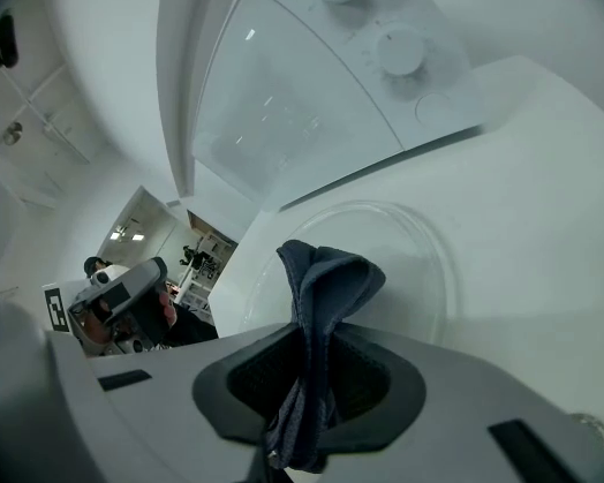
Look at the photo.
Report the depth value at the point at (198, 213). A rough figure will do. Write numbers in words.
One hundred thirteen inches.
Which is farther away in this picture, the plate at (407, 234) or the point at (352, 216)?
The point at (352, 216).
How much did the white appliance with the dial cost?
Can't tell from the photo.
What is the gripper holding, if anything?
A dark blue cloth.
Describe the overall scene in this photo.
A wide-angle view looks past gripper jaws at a white surface with a clear round plate on it and a white microwave-like appliance with a dial behind it. The jaws have a piece of dark fabric between them. Off to the left, a person in dark clothing is holding a grey device, with a bright room beyond.
